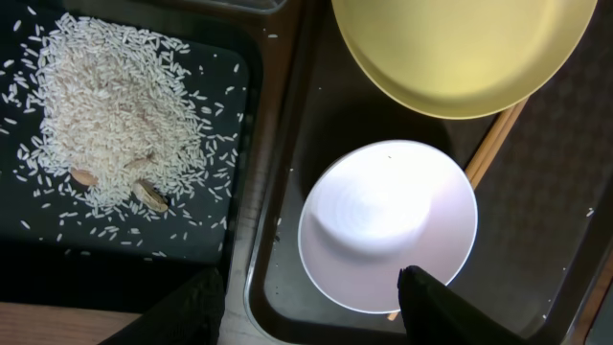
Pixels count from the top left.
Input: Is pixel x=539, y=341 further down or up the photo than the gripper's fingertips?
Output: Down
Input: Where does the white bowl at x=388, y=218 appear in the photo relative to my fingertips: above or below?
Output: Above
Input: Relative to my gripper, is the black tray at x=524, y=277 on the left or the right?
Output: Right
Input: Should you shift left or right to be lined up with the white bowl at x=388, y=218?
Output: Right
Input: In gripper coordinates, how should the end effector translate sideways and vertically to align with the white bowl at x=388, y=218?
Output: Right by 2.5 inches; down by 2.7 inches
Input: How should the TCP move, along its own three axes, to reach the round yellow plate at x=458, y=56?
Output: Right by 4.3 inches; up by 2.0 inches; forward by 6.6 inches
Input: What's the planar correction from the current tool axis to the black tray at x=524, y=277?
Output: Right by 7.6 inches; down by 5.3 inches
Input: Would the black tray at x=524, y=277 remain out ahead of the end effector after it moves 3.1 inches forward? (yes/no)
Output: Yes
